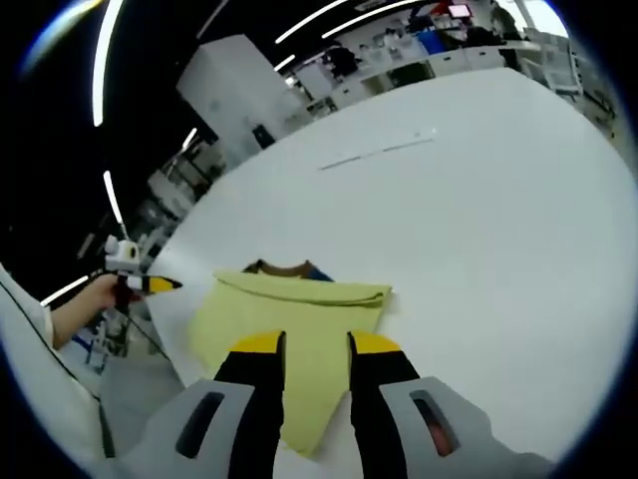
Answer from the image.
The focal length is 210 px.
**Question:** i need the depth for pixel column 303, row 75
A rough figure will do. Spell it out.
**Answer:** One thousand eight hundred eighty-nine millimetres

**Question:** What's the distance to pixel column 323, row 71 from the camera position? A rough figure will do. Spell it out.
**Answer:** One thousand eight hundred fifty-nine millimetres

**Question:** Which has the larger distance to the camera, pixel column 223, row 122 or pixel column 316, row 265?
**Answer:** Pixel column 223, row 122

